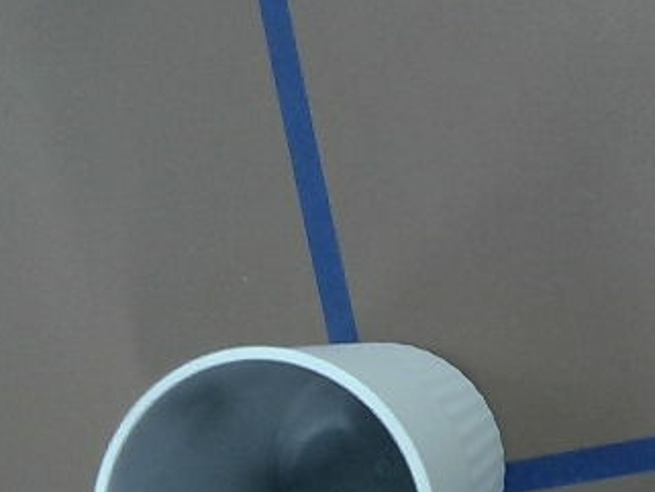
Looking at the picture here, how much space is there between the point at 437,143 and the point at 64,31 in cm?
14.4

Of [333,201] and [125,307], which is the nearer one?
[333,201]

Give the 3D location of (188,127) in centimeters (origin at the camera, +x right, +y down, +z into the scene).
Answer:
(-4.6, -4.0, 32.8)

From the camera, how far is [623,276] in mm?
274

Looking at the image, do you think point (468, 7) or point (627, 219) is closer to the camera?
point (627, 219)

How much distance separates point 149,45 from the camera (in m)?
0.335

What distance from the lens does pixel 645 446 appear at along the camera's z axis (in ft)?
0.883

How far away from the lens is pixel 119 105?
338 millimetres

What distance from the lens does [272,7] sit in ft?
1.045

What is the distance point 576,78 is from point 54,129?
0.184 m

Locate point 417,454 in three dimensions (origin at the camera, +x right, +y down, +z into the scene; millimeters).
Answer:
(19, 45, 202)

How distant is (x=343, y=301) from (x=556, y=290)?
0.068 meters

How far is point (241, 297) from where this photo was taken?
1.042 ft

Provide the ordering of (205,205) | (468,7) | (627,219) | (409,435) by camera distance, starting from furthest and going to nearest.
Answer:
(205,205) > (468,7) > (627,219) > (409,435)

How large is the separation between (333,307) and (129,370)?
0.251ft

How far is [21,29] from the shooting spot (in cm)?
35.4

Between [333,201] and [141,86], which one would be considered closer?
[333,201]

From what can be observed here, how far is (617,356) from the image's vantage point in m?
0.273

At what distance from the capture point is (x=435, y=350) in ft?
0.964

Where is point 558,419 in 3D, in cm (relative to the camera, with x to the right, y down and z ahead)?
(6.9, 5.2, 27.9)

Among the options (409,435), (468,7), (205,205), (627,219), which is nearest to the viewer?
(409,435)

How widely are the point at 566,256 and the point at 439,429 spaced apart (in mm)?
81

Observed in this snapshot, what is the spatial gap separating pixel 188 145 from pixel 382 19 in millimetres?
79
